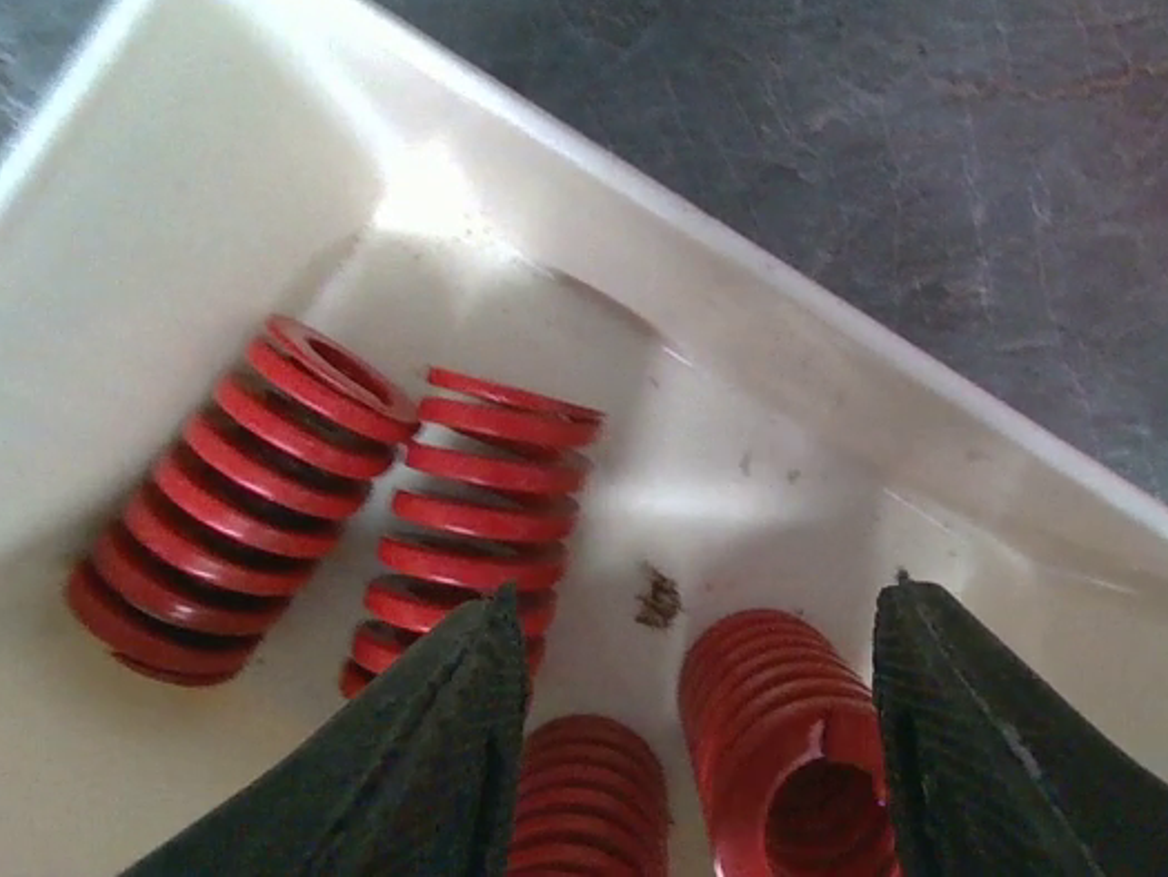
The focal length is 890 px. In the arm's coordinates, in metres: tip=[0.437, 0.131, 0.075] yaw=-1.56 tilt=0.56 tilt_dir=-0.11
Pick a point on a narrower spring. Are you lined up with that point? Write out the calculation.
Narrower spring: at (592, 789)
Going straight down, the gripper lands at: (646, 572)
Gap right in the image ≈ -0.008 m
Gap up in the image ≈ -0.030 m
Image right, in the arm's axes = (cos(yaw), sin(yaw)) = (cos(-1.56), sin(-1.56)) = (0.011, -1.000)
Image up, in the arm's axes = (-sin(yaw), cos(yaw)) = (1.000, 0.011)
Move = gap right × image right + gap up × image up = -0.008 × (0.011, -1.000) + (-0.030) × (1.000, 0.011) = (-0.030, 0.008) m
Goal = tip + move = (0.437, 0.131) + (-0.030, 0.008) = (0.407, 0.139) m
Length of the move = √((-0.030)² + 0.008²) = 0.031 m
Lined up (within 0.02 m)? 0.031 ≥ 0.02, so no
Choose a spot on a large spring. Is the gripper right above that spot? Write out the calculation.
Large spring: at (793, 746)
Going straight down, the gripper lands at: (646, 572)
Gap right in the image ≈ 0.017 m
Gap up in the image ≈ -0.014 m
Image right, in the arm's axes = (cos(yaw), sin(yaw)) = (cos(-1.56), sin(-1.56)) = (0.011, -1.000)
Image up, in the arm's axes = (-sin(yaw), cos(yaw)) = (1.000, 0.011)
Move = gap right × image right + gap up × image up = 0.017 × (0.011, -1.000) + (-0.014) × (1.000, 0.011) = (-0.014, -0.017) m
Goal = tip + move = (0.437, 0.131) + (-0.014, -0.017) = (0.423, 0.114) m
Length of the move = √((-0.014)² + (-0.017)²) = 0.022 m
Lined up (within 0.02 m)? 0.022 ≥ 0.02, so no
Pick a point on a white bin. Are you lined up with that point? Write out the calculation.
White bin: at (1033, 479)
Going straight down, the gripper lands at: (646, 572)
Gap right in the image ≈ 0.043 m
Gap up in the image ≈ 0.019 m
Image right, in the arm's axes = (cos(yaw), sin(yaw)) = (cos(-1.56), sin(-1.56)) = (0.011, -1.000)
Image up, in the arm's axes = (-sin(yaw), cos(yaw)) = (1.000, 0.011)
Move = gap right × image right + gap up × image up = 0.043 × (0.011, -1.000) + 0.019 × (1.000, 0.011) = (0.019, -0.043) m
Goal = tip + move = (0.437, 0.131) + (0.019, -0.043) = (0.456, 0.088) m
Length of the move = √(0.019² + (-0.043)²) = 0.047 m
Lined up (within 0.02 m)? 0.047 ≥ 0.02, so no
